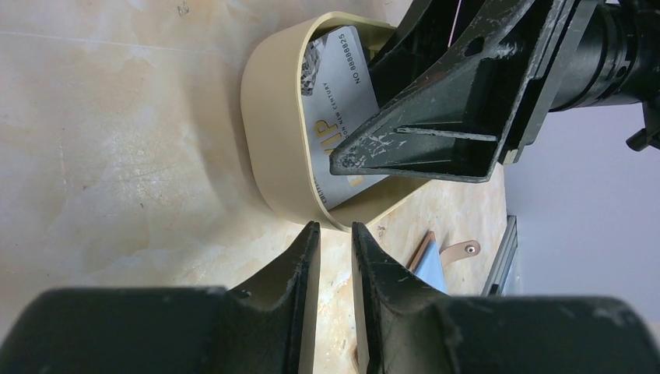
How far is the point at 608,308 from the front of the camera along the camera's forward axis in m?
0.033

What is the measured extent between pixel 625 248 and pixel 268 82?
796 mm

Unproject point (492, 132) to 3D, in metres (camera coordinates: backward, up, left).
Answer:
(-0.158, 0.026, -0.074)

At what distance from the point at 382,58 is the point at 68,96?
0.135m

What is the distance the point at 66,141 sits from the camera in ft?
0.348

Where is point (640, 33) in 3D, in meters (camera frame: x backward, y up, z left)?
(-0.169, 0.078, -0.155)

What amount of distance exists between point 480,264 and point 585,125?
1.063 ft

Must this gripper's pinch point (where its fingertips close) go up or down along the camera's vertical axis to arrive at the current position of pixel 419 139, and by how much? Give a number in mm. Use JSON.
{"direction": "up", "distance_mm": 42}

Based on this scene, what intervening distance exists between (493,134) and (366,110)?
64 millimetres

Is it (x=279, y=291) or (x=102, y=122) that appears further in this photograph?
(x=102, y=122)

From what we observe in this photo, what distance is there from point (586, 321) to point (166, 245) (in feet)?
0.448

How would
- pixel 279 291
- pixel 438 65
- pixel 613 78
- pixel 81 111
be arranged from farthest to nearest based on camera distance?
pixel 613 78 > pixel 438 65 > pixel 81 111 > pixel 279 291

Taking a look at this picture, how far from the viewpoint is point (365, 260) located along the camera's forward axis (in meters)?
0.099

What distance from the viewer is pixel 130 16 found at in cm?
11.9

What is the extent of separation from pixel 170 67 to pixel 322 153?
3.11 inches

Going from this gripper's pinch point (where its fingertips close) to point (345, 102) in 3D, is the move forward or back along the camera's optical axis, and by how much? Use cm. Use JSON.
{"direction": "forward", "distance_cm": 2.3}

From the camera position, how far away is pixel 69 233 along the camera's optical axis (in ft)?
0.352

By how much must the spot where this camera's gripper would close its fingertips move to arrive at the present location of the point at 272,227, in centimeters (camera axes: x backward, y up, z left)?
(-2.8, -0.2, 3.3)

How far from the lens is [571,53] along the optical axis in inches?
5.63

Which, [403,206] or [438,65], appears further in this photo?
[403,206]

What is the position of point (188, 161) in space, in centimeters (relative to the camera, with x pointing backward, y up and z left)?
(-13.9, 1.1, 6.1)

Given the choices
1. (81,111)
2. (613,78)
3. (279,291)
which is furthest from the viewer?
(613,78)

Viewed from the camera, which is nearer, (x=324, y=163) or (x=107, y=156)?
(x=107, y=156)

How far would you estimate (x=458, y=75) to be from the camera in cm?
14.0

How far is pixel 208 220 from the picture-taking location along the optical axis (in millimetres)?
147

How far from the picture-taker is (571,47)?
0.141m

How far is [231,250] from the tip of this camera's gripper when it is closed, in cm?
5.0
